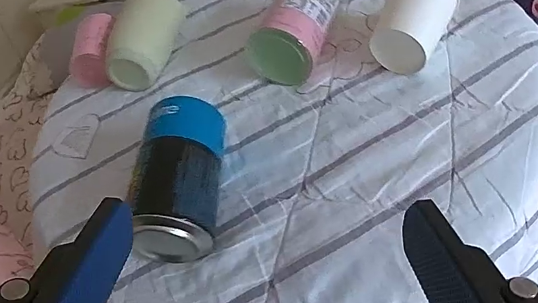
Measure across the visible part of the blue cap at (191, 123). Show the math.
Real size ≈ 5.9 cm
Edge pixels: (150, 113), (224, 132)
Size in pixels = √((224 - 150)² + (132 - 113)²) = 76 px
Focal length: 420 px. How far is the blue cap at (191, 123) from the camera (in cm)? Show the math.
Distance from the camera = focal length × real size / size in pixels = 420 × 5.9 / 76 = 32.6 cm
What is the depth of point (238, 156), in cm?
33.7
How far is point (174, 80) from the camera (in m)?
0.438
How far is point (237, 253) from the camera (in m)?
0.268
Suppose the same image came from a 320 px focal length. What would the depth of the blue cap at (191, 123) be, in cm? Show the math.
Distance from the camera = focal length × real size / size in pixels = 320 × 5.9 / 76 = 24.8 cm
